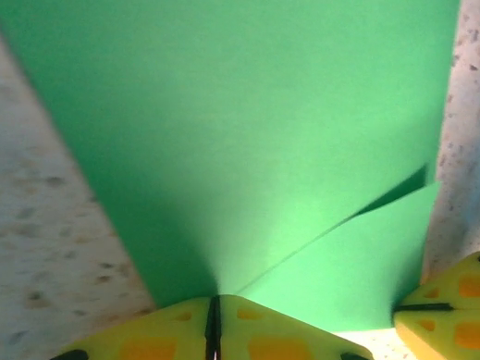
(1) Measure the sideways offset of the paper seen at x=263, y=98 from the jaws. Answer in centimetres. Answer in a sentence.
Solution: Relative to the jaws, the side-to-side position of the paper seen at x=263, y=98 is 1.0 centimetres right.
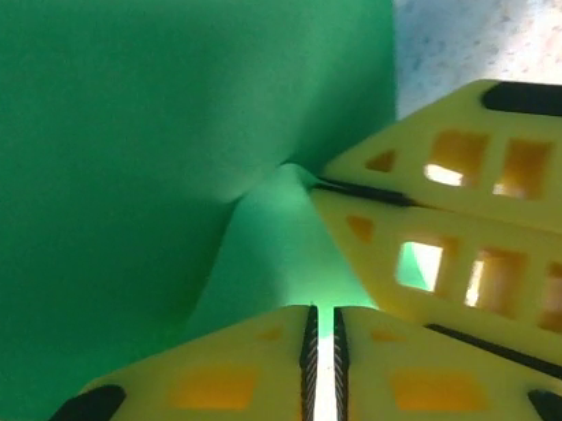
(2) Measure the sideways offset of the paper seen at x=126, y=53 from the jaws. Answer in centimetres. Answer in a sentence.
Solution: Relative to the jaws, the side-to-side position of the paper seen at x=126, y=53 is 2.7 centimetres left.
